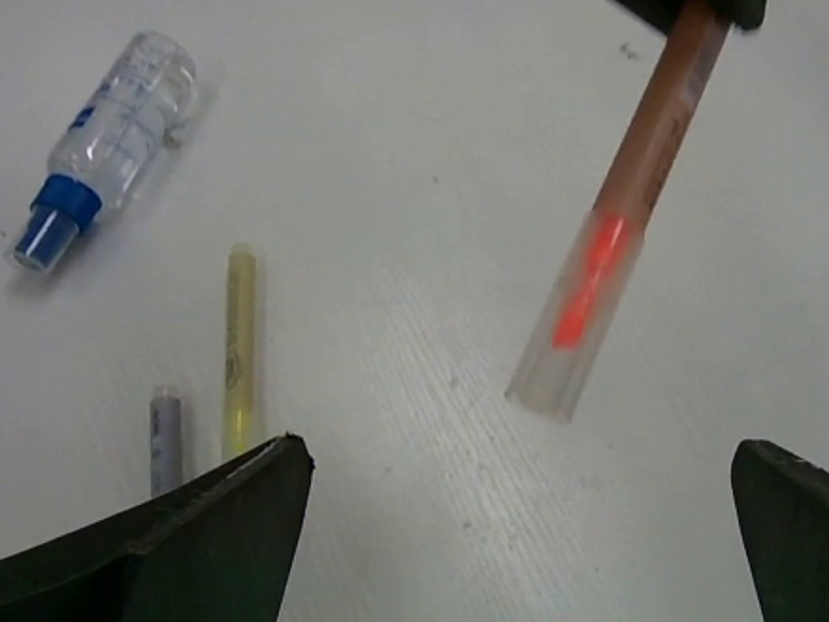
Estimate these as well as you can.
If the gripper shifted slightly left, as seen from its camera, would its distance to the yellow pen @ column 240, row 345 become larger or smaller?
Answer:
Smaller.
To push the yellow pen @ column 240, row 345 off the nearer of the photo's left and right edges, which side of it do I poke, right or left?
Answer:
Right.
